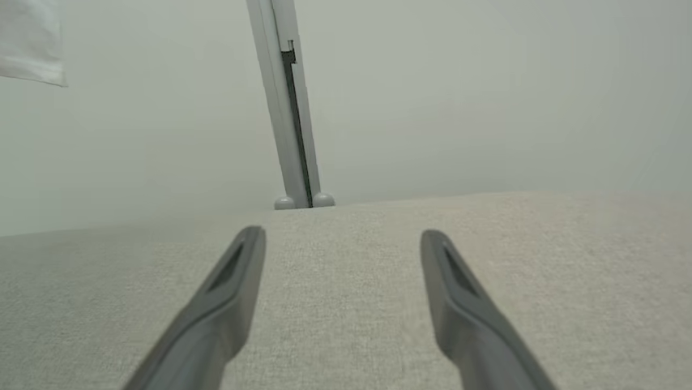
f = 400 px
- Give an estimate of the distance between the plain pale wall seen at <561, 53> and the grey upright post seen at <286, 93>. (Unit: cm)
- 41.1 centimeters.
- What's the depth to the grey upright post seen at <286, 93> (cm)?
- 63.9 centimeters.
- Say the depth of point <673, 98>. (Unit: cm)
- 58.8 centimeters.
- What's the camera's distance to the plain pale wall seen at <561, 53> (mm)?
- 576 millimeters.
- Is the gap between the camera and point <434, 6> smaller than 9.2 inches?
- No.
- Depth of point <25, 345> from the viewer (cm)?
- 25.3 centimeters.
